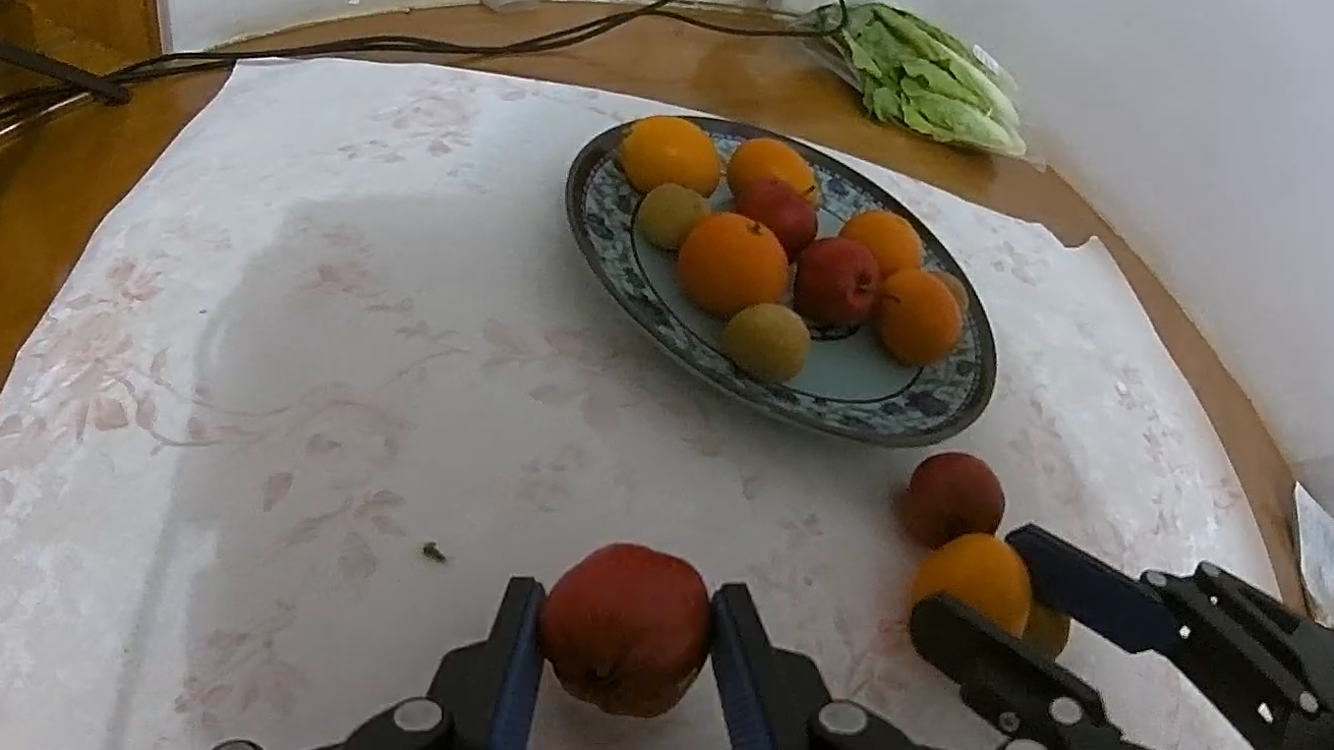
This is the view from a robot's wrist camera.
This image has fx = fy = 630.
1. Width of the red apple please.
Approx. 0.030 metres
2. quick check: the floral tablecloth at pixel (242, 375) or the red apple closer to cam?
The red apple
